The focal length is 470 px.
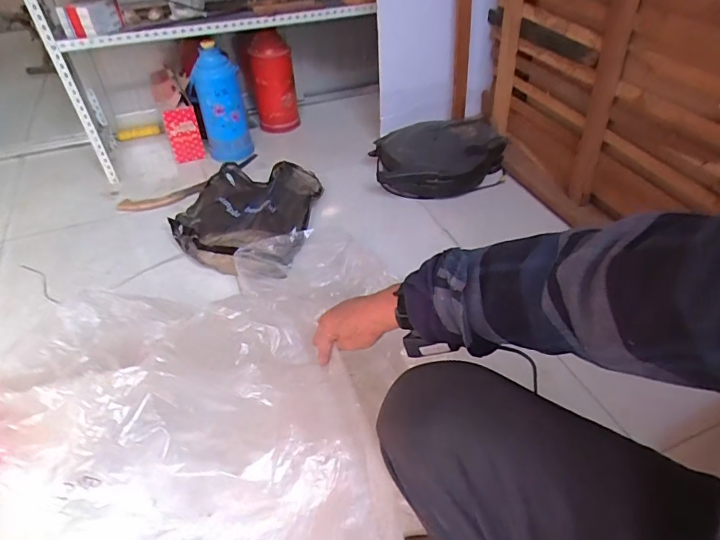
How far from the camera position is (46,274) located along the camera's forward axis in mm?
1178

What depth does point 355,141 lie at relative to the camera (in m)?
1.593

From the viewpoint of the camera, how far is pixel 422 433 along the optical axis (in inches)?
15.02

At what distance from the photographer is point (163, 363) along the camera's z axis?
1.963ft

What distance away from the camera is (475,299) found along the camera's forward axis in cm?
45.6

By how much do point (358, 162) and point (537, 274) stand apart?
50.34 inches

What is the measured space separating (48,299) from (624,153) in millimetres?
1387

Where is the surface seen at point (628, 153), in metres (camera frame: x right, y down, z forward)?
(0.616, -0.267, 1.080)

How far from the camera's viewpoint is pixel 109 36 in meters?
1.224

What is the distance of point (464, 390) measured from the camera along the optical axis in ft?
1.364

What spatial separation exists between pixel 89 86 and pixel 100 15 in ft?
1.138

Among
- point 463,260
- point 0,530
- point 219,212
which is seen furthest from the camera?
point 219,212

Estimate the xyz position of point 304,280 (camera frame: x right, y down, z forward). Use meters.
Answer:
(-0.131, 0.026, 1.118)

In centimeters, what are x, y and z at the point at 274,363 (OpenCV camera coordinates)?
(-12.3, 13.4, 67.1)

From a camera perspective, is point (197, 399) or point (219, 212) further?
point (219, 212)

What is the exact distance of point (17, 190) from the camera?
4.665 ft

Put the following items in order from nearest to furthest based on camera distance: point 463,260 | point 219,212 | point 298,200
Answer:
point 463,260, point 219,212, point 298,200

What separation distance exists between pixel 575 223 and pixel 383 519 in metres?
1.063

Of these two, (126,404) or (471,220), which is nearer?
(126,404)

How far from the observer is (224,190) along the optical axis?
1.370 m

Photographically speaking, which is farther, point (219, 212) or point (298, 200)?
point (298, 200)

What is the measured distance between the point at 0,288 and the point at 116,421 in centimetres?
83.0

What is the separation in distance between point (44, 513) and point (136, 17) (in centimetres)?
127.2
